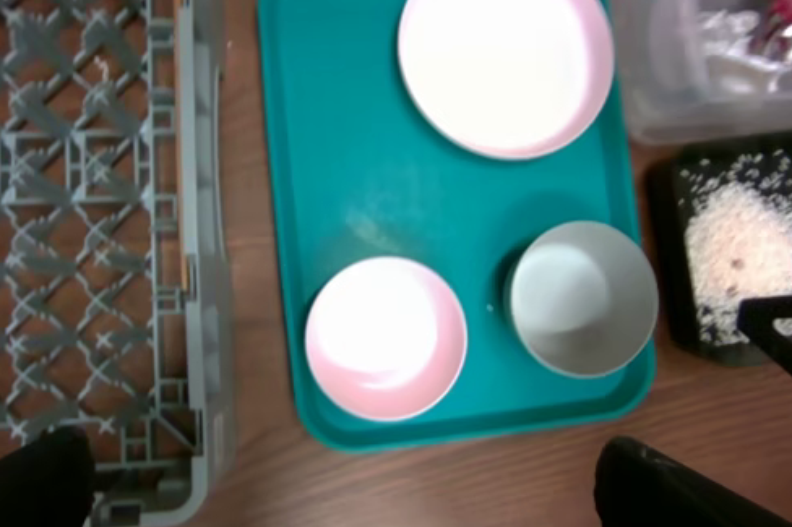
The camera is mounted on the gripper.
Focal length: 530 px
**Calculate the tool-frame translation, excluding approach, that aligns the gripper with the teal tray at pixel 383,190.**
1.2 in right, 2.4 in down

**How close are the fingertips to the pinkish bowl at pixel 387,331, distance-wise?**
Approx. 13.4 in

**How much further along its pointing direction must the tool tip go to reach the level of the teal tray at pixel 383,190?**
Approx. 14.0 in

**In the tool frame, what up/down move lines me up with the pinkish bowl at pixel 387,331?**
6.4 in down

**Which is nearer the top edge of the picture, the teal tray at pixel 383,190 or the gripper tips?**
The teal tray at pixel 383,190

